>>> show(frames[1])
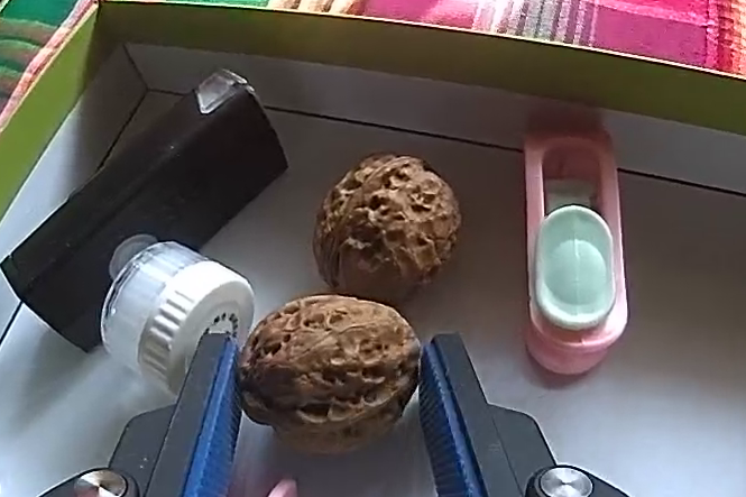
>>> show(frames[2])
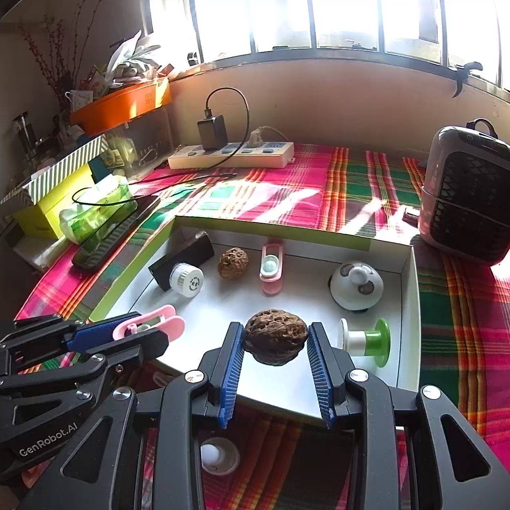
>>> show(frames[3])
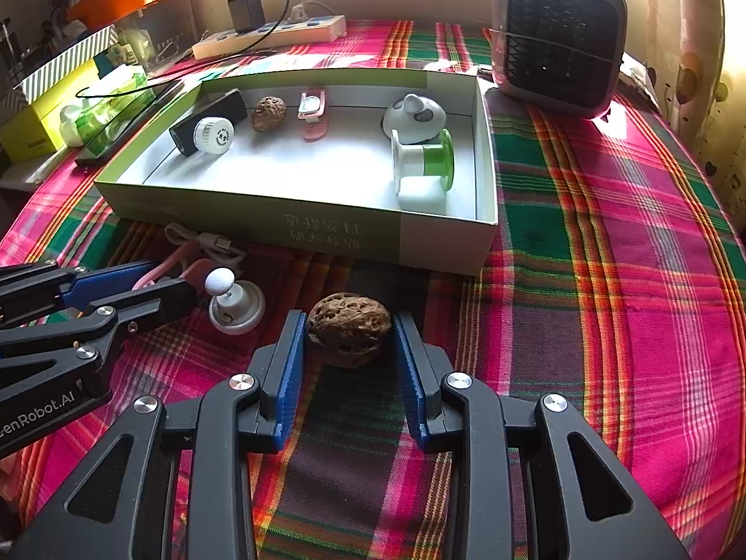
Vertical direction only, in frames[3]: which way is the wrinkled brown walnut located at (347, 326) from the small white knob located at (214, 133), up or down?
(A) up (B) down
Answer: (B) down
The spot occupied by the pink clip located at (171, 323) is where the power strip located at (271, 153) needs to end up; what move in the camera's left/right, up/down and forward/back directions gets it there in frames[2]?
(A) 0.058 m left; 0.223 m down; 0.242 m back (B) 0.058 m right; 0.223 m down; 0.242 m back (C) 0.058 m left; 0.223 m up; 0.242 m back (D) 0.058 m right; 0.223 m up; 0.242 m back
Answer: (A) 0.058 m left; 0.223 m down; 0.242 m back
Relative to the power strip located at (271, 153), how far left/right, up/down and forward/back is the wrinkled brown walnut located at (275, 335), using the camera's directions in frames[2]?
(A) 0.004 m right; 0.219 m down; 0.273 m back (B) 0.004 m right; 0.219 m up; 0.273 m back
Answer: (A) 0.004 m right; 0.219 m down; 0.273 m back
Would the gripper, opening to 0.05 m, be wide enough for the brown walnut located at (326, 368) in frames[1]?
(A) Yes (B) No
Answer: (A) Yes
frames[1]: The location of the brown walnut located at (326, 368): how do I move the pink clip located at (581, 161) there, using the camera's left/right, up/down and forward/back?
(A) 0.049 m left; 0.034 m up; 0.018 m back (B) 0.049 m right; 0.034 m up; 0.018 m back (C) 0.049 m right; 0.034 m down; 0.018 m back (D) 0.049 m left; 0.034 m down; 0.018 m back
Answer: (D) 0.049 m left; 0.034 m down; 0.018 m back
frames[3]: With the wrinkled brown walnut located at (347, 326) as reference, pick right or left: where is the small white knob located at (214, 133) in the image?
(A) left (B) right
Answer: (A) left
